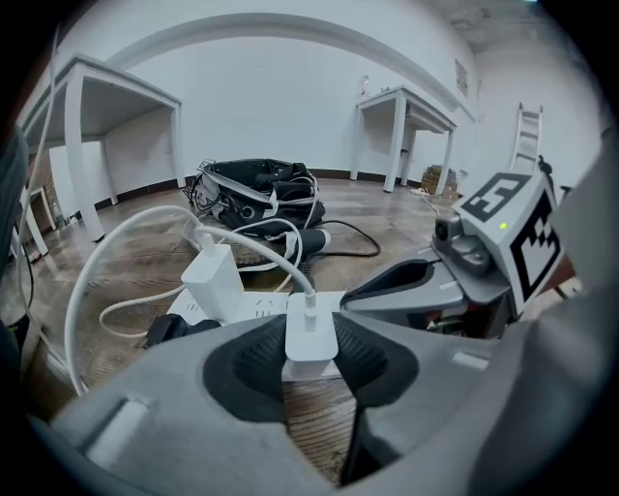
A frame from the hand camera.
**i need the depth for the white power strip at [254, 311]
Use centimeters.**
14.5 centimetres

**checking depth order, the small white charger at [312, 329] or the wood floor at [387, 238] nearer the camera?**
the small white charger

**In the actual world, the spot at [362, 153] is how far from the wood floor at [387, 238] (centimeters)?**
135.8 centimetres

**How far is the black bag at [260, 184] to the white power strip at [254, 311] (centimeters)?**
39.1 centimetres

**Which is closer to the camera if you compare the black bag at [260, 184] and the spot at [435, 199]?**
the black bag at [260, 184]

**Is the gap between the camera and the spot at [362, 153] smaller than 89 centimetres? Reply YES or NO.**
NO

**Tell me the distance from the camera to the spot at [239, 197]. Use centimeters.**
29.8 centimetres

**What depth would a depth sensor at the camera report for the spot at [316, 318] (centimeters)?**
8.9 centimetres

